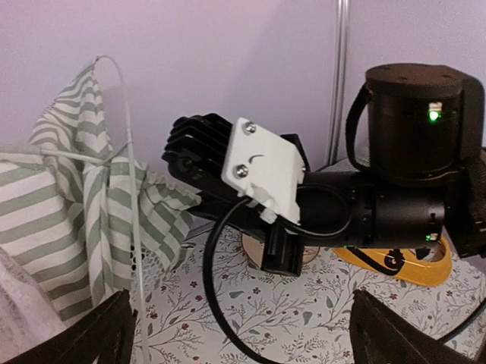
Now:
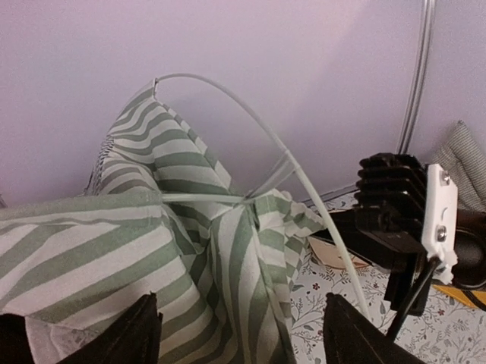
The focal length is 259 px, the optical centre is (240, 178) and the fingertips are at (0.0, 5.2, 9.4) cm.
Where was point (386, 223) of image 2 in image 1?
[188, 166]
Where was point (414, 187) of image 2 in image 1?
[205, 134]
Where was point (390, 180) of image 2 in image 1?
[182, 130]
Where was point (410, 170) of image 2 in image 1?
[201, 121]
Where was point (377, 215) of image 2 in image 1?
[176, 160]
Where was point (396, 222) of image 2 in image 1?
[197, 165]
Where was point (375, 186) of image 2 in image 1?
[175, 137]
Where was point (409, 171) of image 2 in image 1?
[198, 122]
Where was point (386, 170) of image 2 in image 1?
[183, 123]
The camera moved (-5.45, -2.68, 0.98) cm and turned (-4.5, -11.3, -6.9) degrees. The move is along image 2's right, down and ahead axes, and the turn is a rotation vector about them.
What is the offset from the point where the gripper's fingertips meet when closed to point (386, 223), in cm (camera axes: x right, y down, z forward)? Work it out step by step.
Match in image 1: (188, 166)
Lens distortion: too large to triangulate
Estimated depth ≈ 8.6 cm
Right of the camera ≈ 5.5 cm
Down from the camera ≈ 1.7 cm
Offset = (right, down, depth) − fingertips = (5.5, 1.7, 8.6) − (0.0, 5.2, 9.4) = (5.5, -3.5, -0.8) cm
Between the fingers? no
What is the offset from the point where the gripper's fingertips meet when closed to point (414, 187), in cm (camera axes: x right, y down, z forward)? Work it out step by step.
Match in image 1: (205, 134)
Lens distortion: too large to triangulate
Estimated depth ≈ 8.4 cm
Right of the camera ≈ 6.6 cm
Down from the camera ≈ 0.3 cm
Offset = (right, down, depth) − fingertips = (6.6, 0.3, 8.4) − (0.0, 5.2, 9.4) = (6.6, -4.9, -1.0) cm
Between the fingers? no
